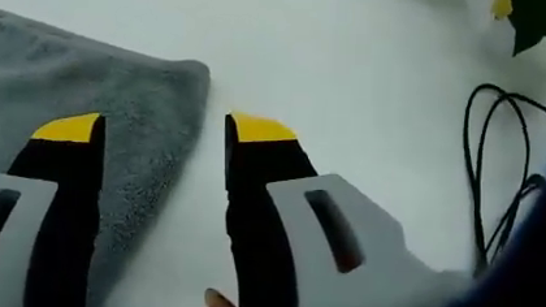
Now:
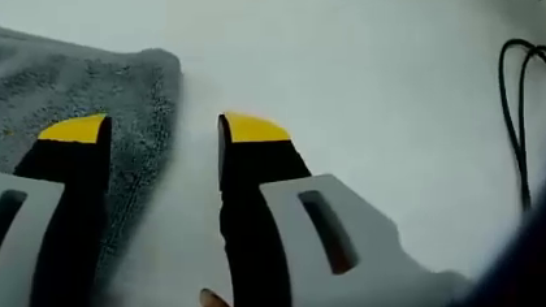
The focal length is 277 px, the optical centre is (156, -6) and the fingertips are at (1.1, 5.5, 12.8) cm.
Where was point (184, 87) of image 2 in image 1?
[211, 95]
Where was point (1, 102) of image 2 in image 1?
[52, 93]
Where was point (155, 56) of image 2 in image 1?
[191, 66]
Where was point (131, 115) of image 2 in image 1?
[169, 113]
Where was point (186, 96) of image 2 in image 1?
[212, 102]
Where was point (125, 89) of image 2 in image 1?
[163, 92]
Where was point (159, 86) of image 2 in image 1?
[191, 92]
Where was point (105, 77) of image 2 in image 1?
[148, 80]
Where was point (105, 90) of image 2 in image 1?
[147, 92]
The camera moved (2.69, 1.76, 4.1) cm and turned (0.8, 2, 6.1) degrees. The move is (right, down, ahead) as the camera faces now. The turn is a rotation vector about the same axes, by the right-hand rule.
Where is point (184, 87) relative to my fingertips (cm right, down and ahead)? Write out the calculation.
In image 1: (211, 95)
Lens distortion: too large to triangulate
Depth by eye: about 15.7 cm
Right of the camera: about 1.7 cm
Down from the camera: about 5.6 cm
Offset = (right, down, depth) - fingertips = (1.7, 5.6, 15.7) - (1.1, 5.5, 12.8) = (0.6, 0.1, 2.9) cm
Is that point where the fingertips would close? no
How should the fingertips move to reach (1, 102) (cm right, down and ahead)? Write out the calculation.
In image 1: (52, 93)
Lens distortion: too large to triangulate
Depth by eye: about 17.0 cm
Right of the camera: about -11.4 cm
Down from the camera: about 8.0 cm
Offset = (right, down, depth) - fingertips = (-11.4, 8.0, 17.0) - (1.1, 5.5, 12.8) = (-12.5, 2.5, 4.2) cm
Is that point where the fingertips would close? no
